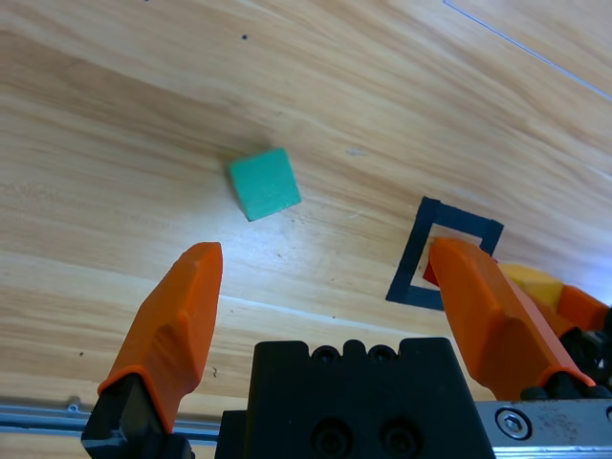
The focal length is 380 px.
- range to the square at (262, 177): 256 mm
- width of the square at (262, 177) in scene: 40 mm
